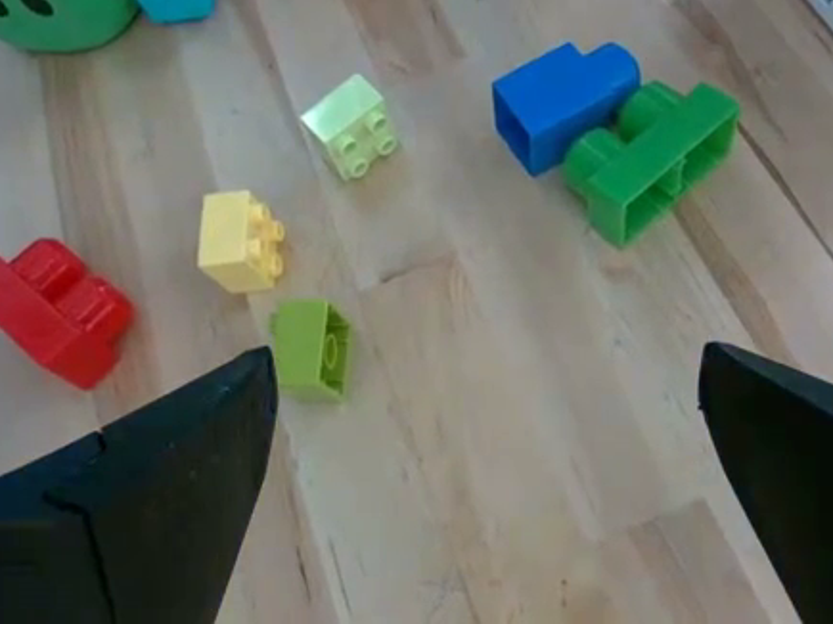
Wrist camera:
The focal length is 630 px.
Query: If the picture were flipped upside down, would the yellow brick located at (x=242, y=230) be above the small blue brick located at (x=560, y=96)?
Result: Yes
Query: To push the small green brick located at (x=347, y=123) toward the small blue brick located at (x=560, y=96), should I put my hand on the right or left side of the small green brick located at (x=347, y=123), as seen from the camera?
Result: Left
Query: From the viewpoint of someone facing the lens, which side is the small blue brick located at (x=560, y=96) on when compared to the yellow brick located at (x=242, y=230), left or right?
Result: Left
